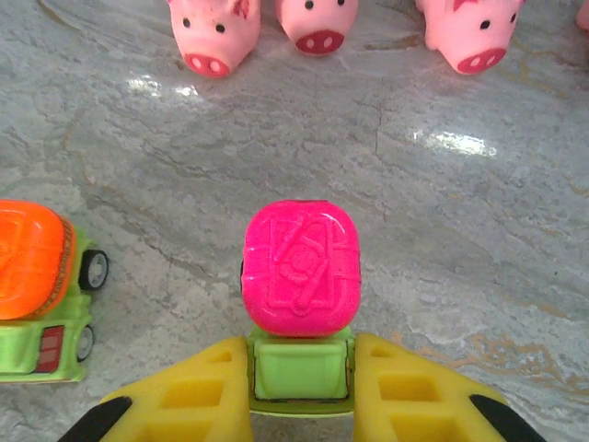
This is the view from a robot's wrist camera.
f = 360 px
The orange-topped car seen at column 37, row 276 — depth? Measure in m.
The camera is 0.087m from the orange-topped car seen at column 37, row 276.

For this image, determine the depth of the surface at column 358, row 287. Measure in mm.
74mm, roughly.

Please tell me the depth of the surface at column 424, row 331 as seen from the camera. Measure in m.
Roughly 0.117m.

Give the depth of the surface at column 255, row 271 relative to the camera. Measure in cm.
Close to 7.3cm.

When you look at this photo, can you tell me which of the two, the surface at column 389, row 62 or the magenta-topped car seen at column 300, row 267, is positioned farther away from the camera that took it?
Looks like the surface at column 389, row 62.

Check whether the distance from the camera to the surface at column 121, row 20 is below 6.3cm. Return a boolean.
False

